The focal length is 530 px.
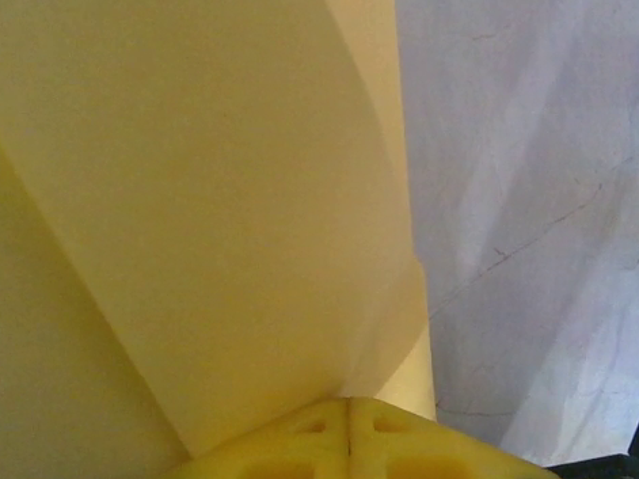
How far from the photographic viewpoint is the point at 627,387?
245 millimetres

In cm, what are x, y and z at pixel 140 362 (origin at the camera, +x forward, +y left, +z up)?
(6.6, 2.2, -1.5)

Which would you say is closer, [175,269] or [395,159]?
[175,269]

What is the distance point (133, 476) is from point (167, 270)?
2.7cm

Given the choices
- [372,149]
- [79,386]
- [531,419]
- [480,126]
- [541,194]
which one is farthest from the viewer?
[531,419]

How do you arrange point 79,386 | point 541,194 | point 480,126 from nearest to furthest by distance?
point 79,386, point 480,126, point 541,194

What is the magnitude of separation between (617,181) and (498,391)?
0.09 metres

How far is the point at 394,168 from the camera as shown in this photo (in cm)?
9.3

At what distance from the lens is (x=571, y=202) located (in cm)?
15.6

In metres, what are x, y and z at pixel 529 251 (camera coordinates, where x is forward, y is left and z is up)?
(0.141, -0.057, -0.003)

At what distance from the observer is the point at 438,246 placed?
0.11 metres

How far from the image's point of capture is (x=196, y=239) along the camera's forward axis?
6.8cm

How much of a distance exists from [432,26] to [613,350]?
181mm

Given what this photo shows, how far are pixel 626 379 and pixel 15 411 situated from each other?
25.7 cm

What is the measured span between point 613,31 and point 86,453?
17.5 cm

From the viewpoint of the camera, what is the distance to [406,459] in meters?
0.07

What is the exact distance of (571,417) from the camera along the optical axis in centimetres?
19.3

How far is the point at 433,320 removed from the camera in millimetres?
113

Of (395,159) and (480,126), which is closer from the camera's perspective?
(395,159)

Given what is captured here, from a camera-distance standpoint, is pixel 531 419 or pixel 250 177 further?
pixel 531 419

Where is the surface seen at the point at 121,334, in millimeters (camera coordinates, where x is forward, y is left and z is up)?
(63, 23, -11)

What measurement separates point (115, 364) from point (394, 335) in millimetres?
53

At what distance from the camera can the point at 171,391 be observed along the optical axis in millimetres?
69
